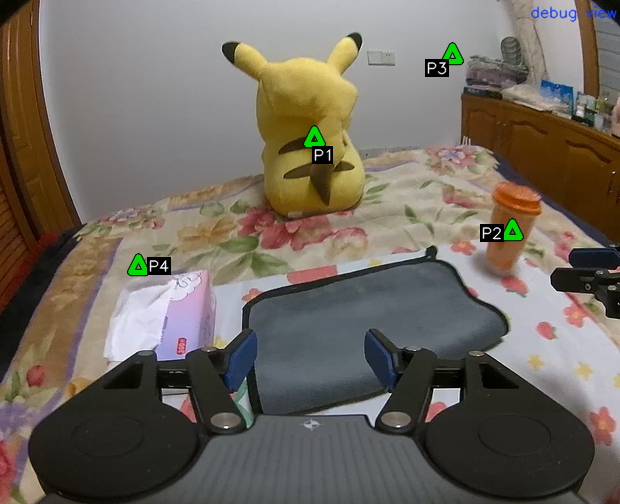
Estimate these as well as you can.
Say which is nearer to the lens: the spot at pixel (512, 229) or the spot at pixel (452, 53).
Between the spot at pixel (512, 229) and the spot at pixel (452, 53), the lens is nearest to the spot at pixel (512, 229).

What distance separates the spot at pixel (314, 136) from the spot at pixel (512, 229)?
The spot at pixel (512, 229) lies at a distance from the spot at pixel (314, 136) of about 0.420 m.

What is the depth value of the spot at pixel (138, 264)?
Along the camera's viewing axis, the spot at pixel (138, 264) is 0.542 m out.

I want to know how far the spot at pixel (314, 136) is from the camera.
The camera sees the spot at pixel (314, 136) at a depth of 0.560 m.

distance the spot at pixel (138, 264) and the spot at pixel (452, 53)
The actual distance between the spot at pixel (138, 264) and the spot at pixel (452, 53) is close to 2.025 m.

